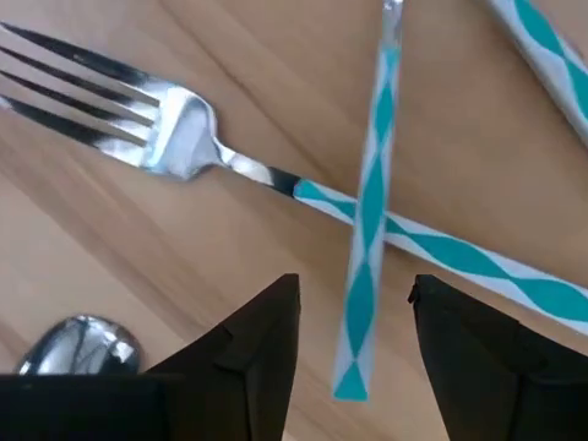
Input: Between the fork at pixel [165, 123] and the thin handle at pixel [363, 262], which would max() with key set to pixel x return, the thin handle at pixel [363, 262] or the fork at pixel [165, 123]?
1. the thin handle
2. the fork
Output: 1
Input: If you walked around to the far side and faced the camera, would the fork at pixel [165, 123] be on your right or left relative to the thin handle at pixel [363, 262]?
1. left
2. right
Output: 2
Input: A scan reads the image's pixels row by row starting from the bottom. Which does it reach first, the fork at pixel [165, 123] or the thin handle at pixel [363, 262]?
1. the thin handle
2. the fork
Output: 1
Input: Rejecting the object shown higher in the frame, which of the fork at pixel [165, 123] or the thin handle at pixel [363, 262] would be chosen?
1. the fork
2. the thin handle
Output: 2
